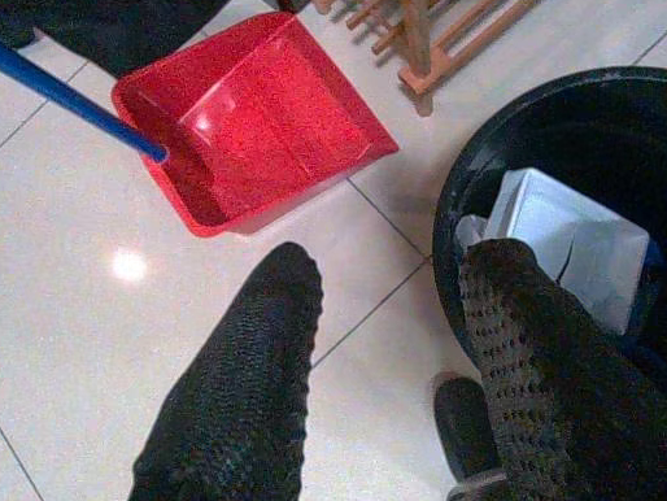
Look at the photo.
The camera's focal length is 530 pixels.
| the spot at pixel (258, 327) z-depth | 2.8 in |
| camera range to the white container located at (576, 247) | 20.2 in |
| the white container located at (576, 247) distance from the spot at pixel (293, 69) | 17.2 in |
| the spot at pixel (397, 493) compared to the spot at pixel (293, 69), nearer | the spot at pixel (397, 493) |
